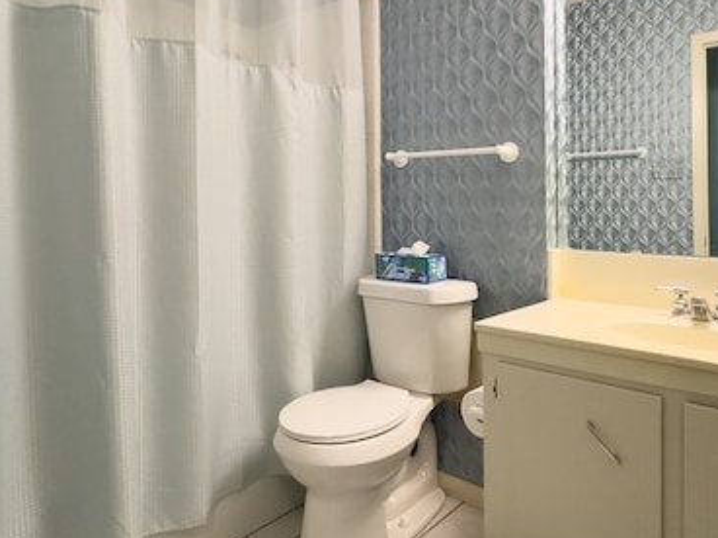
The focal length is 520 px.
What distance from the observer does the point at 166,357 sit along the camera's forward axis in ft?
4.89

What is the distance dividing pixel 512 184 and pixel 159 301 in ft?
3.62

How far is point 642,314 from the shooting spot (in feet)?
4.44

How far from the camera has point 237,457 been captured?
1670 mm

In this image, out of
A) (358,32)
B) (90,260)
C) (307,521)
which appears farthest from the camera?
(358,32)

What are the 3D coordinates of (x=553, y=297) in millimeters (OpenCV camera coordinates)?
(621, 85, 1592)

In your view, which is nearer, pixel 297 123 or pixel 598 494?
pixel 598 494

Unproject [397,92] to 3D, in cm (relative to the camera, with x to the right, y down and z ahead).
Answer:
(15, -67, 191)

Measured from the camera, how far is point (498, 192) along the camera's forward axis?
1665 millimetres

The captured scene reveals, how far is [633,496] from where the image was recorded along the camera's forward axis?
3.38ft

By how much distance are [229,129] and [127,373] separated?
720 millimetres

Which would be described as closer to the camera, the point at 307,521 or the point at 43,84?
the point at 43,84

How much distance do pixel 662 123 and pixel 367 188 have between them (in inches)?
41.0

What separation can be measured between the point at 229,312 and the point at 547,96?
1.17 meters

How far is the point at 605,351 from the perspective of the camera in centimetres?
105

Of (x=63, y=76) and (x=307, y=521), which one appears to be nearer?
(x=63, y=76)

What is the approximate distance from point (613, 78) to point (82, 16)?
56.1 inches

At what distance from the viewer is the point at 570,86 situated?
156 centimetres

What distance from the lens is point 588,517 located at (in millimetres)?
1110

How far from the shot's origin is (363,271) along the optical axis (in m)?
1.95

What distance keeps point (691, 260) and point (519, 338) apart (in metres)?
0.59

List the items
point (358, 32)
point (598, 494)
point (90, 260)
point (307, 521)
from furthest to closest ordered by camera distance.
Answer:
point (358, 32) → point (307, 521) → point (90, 260) → point (598, 494)

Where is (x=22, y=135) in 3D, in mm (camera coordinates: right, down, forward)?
(-762, -315, 1272)
